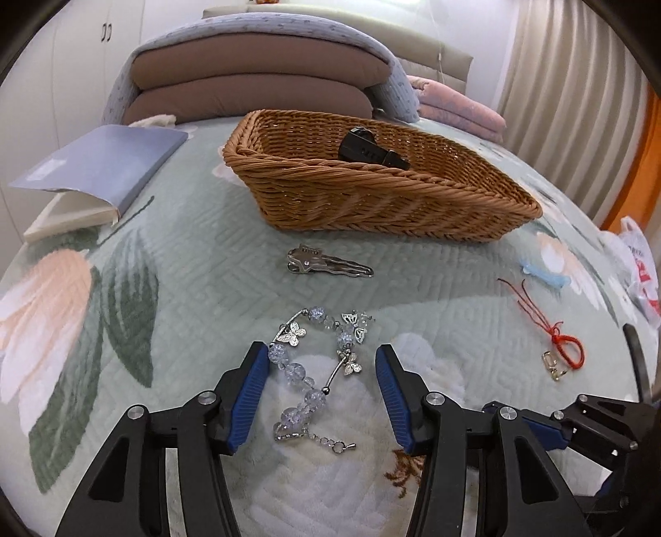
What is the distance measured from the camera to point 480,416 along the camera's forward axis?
68 millimetres

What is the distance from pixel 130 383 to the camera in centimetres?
9.3

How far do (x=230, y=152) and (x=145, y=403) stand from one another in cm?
14.1

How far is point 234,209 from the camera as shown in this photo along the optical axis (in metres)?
0.20

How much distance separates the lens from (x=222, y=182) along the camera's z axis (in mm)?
231

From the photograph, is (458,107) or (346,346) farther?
(458,107)

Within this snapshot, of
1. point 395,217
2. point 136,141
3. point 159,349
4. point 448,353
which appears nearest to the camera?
point 159,349

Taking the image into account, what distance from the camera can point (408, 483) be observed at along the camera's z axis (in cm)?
8.3

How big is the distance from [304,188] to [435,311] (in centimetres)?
11.1

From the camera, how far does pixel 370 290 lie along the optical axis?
0.517 feet

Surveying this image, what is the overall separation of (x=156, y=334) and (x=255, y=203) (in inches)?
5.41

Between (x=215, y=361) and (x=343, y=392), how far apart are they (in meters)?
0.06

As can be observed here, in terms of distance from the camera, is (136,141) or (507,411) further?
(136,141)

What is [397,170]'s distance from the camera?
0.14 metres

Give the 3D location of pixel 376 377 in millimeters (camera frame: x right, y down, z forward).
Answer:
(26, 47, 119)

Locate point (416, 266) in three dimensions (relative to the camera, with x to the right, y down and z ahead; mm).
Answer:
(67, -12, 179)

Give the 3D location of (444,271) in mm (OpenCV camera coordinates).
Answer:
(91, -9, 181)

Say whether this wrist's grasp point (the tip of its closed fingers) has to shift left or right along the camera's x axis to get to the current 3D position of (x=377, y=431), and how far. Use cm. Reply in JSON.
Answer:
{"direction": "right", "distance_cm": 2.4}

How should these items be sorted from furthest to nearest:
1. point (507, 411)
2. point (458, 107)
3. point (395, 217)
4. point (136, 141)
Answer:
point (458, 107), point (136, 141), point (395, 217), point (507, 411)

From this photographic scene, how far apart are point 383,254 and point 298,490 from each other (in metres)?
0.16

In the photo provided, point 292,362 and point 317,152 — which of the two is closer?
point 292,362

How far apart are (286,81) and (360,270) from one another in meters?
0.53

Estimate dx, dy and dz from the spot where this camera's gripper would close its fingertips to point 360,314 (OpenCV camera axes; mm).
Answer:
(20, -17, 14)

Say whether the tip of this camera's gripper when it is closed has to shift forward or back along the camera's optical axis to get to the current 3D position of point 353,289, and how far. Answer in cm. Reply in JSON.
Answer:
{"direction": "forward", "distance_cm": 2.6}

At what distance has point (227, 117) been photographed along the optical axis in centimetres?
46.7

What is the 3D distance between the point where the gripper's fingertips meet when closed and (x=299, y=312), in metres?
0.02

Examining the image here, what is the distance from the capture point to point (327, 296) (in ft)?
0.49
